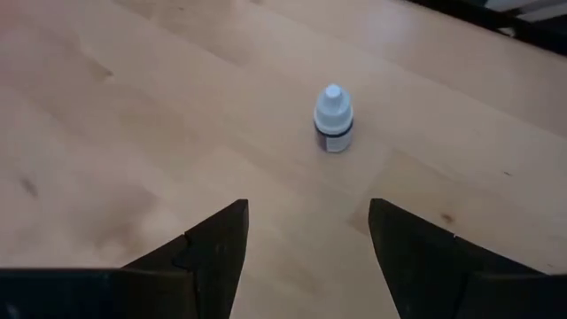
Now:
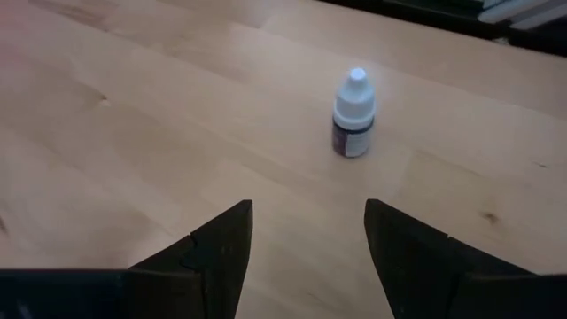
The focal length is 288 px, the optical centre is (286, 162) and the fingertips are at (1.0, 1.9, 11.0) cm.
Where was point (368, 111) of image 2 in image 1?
[344, 120]
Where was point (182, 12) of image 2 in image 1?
out of view
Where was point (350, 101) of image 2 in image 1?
[328, 114]
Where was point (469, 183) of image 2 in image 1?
[435, 185]
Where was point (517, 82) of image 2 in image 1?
[510, 83]
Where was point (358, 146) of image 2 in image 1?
[338, 145]
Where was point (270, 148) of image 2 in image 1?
[261, 138]
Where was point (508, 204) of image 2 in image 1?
[465, 208]
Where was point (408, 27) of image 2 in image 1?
[416, 12]
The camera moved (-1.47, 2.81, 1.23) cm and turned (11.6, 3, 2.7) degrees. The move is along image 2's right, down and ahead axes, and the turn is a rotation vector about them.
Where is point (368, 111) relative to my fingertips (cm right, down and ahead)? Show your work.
Match in image 1: (344, 120)
Lens distortion: small
Without the rotation = (344, 120) rotated by (-11.6, -3, -2.7) degrees = (327, 176)
Disparity in y = 176 - 111 = 65 px
Pixels from centre = 176 - 162 = 14 px
Depth = (focal length * move down - pixels from centre * move ahead) / disparity = (288 * 2.81 - 14 * 1.23) / 65 = (809.28 - 17.22) / 65 = 792.06 / 65 = 12.2 cm
Right of the camera = (x - centre x) * depth / focal length = (368 - 286) * 12.2 / 288 = 3.5 cm
Down from the camera = (y - centre y) * depth / focal length = (111 - 162) * 12.2 / 288 = -2.2 cm
From the fingertips = (right, down, depth) - fingertips = (3.5, -2.2, 12.2) - (1.0, 1.9, 11.0) = (2.5, -4.1, 1.2) cm
Is that point where the fingertips would close? no
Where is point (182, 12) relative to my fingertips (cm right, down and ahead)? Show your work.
Match in image 1: out of view, so can't triangulate
Depth ≈ 22.9 cm
Right of the camera = (x - centre x) * depth / focal length = (182 - 286) * 22.9 / 288 = -8.3 cm
Down from the camera = (y - centre y) * depth / focal length = (12 - 162) * 22.9 / 288 = -11.9 cm
From the fingertips = (right, down, depth) - fingertips = (-8.3, -11.9, 22.9) - (1.0, 1.9, 11.0) = (-9.3, -13.8, 11.9) cm
Is that point where the fingertips would close? no
